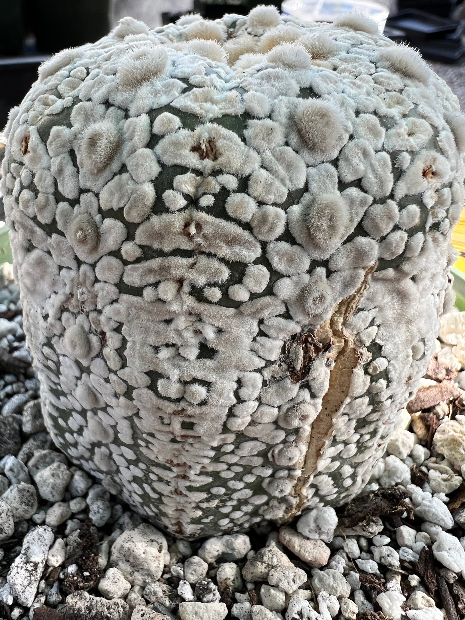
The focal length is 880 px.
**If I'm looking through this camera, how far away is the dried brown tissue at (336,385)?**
About 0.124 m from the camera.

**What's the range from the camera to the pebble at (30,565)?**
The depth is 0.134 m.

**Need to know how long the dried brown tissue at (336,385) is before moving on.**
It comes to about 0.038 m.

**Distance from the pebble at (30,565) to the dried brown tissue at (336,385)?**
Just about 0.054 m.

